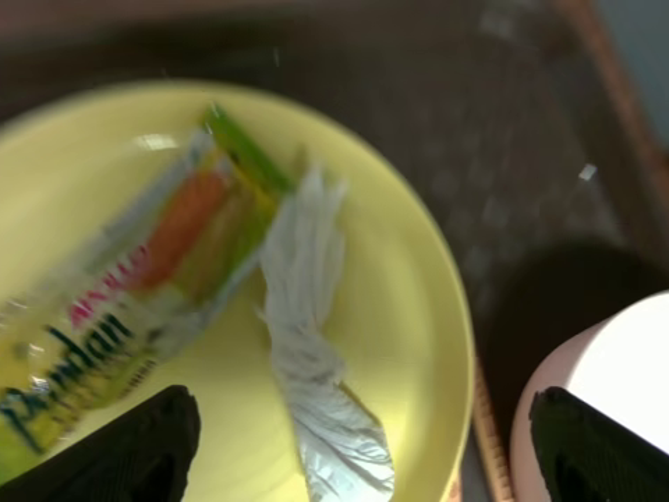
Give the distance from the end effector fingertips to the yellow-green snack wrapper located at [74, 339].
10.4 cm
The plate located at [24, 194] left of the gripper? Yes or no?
yes
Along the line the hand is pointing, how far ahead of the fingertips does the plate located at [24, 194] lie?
6.8 cm
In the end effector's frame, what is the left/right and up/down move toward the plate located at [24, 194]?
left 11.0 cm / up 2.5 cm
